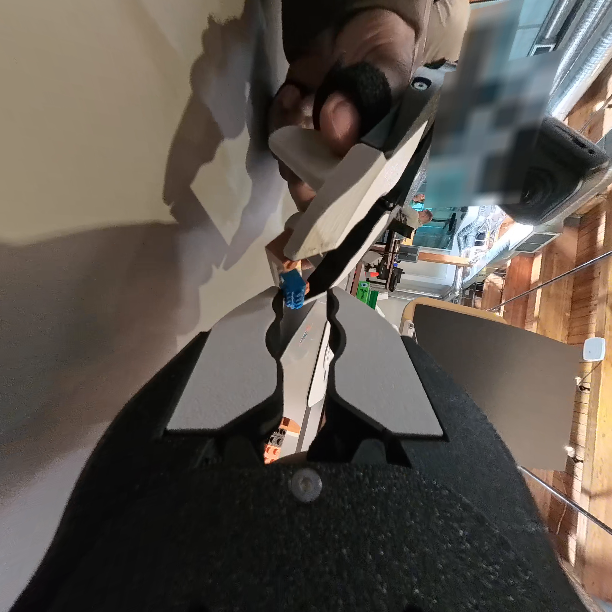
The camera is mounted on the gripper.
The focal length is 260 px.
Question: Estimate the distance from the camera to the point at <147, 29>. In inches, please. A rough figure will do. Format: JSON
Answer: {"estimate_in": 4}

Question: what's the real distance the point at <231, 355> to the blue brick seen at <293, 291>
In inches, please. A rough figure will do. Format: JSON
Answer: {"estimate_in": 2}

Question: What is the distance between the camera and the point at <557, 143>? In inches, please. A rough figure will do. Format: JSON
Answer: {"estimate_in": 5}

Question: How much distance lies between the point at <557, 143> and the point at <147, 29>, point to point? In inches, please. A rough figure will do. Format: JSON
Answer: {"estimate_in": 8}

Question: Seen from the camera, which is farther off, the blue brick seen at <293, 291> or the point at <353, 397>? Format: JSON
Answer: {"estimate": "blue brick seen at <293, 291>"}

Question: When you look at this picture and think about how far things are from the camera, which would you say is nearer, the point at <231, 355> or the point at <133, 236>? Format: JSON
Answer: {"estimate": "point at <231, 355>"}

